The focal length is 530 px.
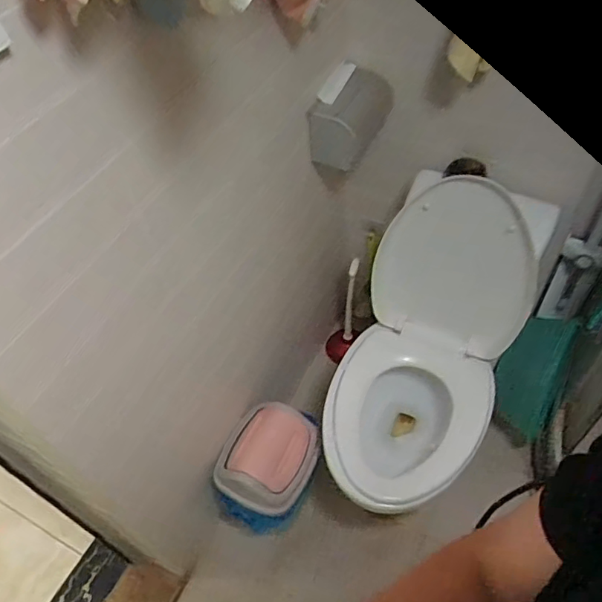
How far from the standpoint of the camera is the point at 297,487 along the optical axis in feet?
4.048

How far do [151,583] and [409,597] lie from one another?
46.63 inches

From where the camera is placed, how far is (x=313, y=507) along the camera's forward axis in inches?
57.04

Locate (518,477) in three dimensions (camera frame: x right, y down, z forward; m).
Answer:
(0.579, 0.470, 1.418)

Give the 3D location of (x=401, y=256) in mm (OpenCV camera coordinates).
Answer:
(240, -105, 1269)

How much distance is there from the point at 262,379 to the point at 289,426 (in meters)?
0.439

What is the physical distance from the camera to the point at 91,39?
0.647 meters

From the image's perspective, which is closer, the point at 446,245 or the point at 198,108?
the point at 198,108

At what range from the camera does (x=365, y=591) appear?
137.6cm

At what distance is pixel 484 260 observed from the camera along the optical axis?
1290mm

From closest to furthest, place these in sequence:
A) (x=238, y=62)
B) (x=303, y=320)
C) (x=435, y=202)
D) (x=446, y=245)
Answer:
(x=238, y=62), (x=435, y=202), (x=446, y=245), (x=303, y=320)

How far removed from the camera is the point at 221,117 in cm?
112.8

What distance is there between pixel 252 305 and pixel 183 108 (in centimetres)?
69.4

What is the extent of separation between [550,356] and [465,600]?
97.5 centimetres

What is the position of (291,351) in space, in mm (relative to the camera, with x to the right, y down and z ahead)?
(-30, 162, 1717)

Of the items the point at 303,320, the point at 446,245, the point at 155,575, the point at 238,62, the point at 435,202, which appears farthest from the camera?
the point at 303,320

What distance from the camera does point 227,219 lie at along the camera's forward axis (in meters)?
1.533

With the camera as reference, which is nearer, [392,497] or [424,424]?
[392,497]

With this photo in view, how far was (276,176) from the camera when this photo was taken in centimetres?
134.5

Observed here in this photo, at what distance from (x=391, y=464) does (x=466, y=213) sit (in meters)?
0.733

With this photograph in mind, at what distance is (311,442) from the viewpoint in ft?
4.234

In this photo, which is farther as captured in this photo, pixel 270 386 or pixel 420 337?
pixel 270 386

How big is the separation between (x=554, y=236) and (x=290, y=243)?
65.7 cm
